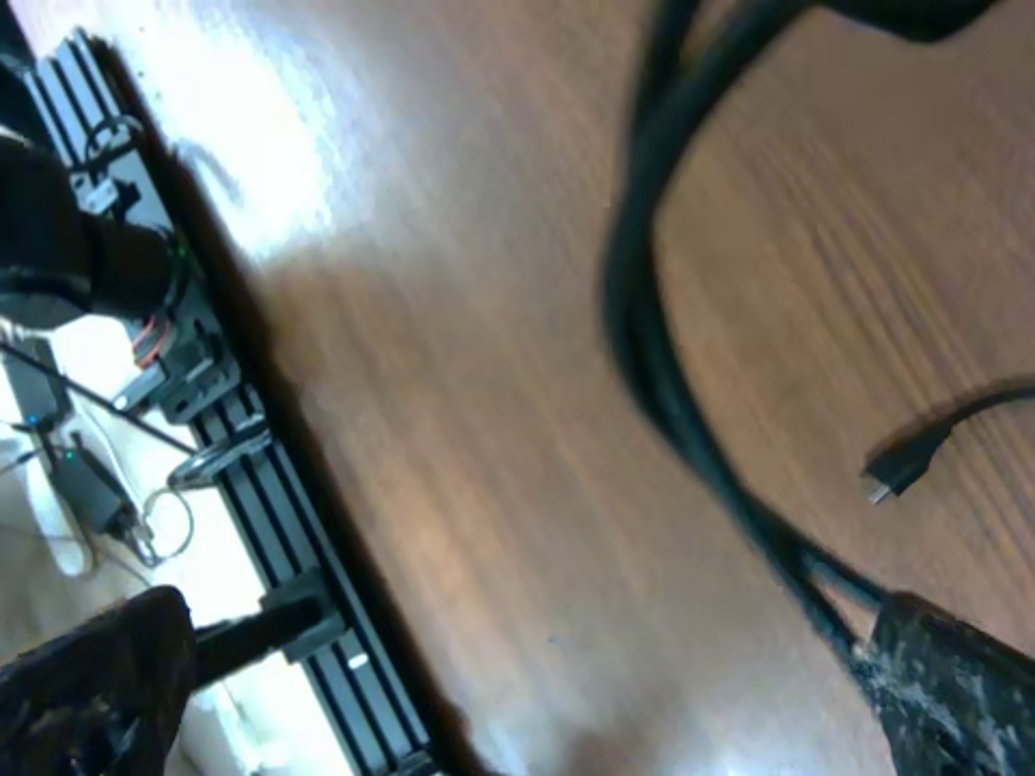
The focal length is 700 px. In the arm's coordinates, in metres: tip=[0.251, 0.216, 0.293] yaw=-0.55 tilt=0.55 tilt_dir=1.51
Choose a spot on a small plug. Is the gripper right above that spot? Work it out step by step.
Small plug: at (898, 464)
Spot straight below the gripper: (691, 474)
Gap right in the image ≈ 0.104 m
Gap up in the image ≈ 0.009 m
Image right, in the arm's axes = (cos(yaw), sin(yaw)) = (cos(-0.55), sin(-0.55)) = (0.853, -0.523)
Image up, in the arm's axes = (-sin(yaw), cos(yaw)) = (0.523, 0.853)
Move = gap right · image right + gap up · image up = 0.104 · (0.853, -0.523) + 0.009 · (0.523, 0.853) = (0.093, -0.047) m
Goal = tip + move = (0.251, 0.216) + (0.093, -0.047) = (0.344, 0.169) m
Distance to move = √(0.093² + (-0.047)²) = 0.104 m
Lined up (within 0.02 m)? 0.104 ≥ 0.02, so no
